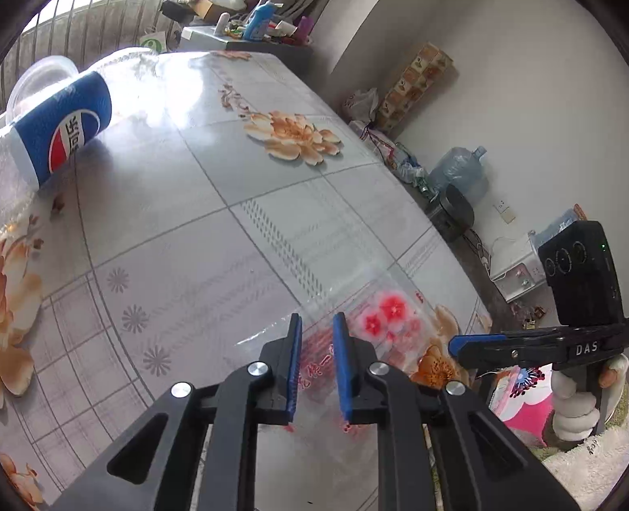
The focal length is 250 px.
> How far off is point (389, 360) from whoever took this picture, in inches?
5.7 inches
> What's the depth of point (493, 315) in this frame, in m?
1.127 metres
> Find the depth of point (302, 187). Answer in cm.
19.9 centimetres
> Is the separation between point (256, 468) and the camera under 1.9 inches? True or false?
False
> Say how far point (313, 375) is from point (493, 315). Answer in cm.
146.3 centimetres
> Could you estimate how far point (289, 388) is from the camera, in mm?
71 millimetres
